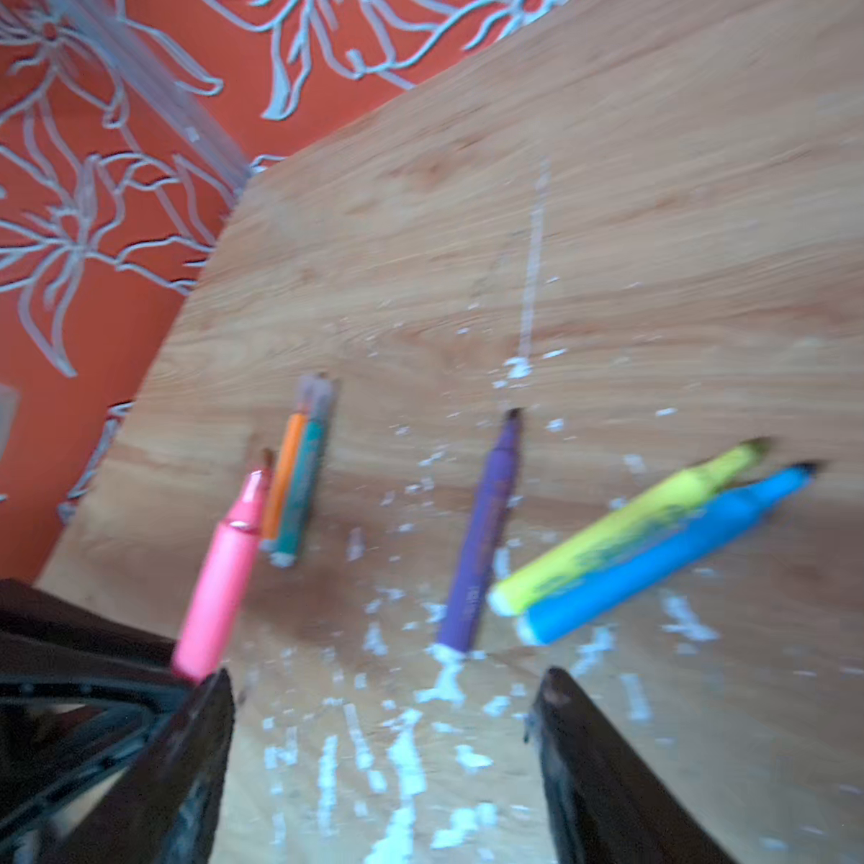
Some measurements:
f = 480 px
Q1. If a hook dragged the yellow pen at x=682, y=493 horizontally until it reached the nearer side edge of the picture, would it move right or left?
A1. right

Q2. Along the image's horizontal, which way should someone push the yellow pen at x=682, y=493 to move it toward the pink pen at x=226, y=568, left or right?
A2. left

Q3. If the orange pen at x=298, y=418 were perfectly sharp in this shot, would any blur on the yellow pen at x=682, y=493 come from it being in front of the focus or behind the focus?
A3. in front of the focus

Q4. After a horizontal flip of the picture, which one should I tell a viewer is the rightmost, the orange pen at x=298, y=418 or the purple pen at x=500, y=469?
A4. the orange pen

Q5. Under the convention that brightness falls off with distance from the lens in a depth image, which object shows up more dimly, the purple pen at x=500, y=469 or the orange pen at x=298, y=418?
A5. the orange pen

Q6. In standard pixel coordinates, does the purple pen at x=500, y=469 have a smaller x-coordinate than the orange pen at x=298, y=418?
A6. no

